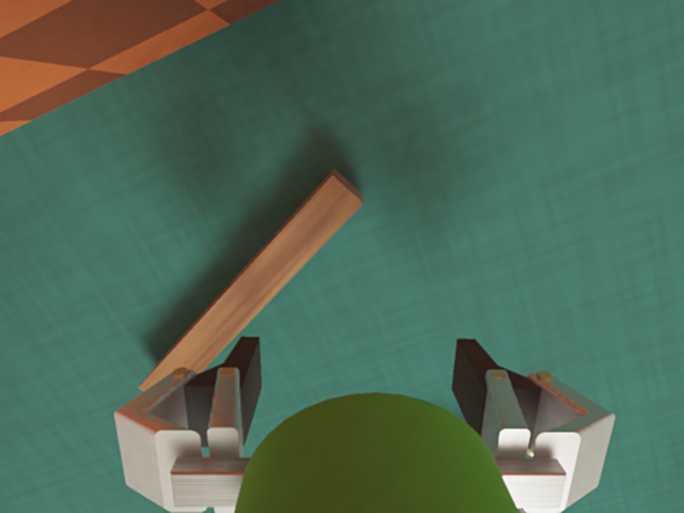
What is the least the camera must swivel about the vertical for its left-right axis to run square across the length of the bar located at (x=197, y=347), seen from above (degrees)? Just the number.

40

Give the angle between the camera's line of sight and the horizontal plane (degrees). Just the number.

70

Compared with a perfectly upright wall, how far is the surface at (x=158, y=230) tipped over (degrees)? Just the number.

90

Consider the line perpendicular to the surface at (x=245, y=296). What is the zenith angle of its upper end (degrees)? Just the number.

0

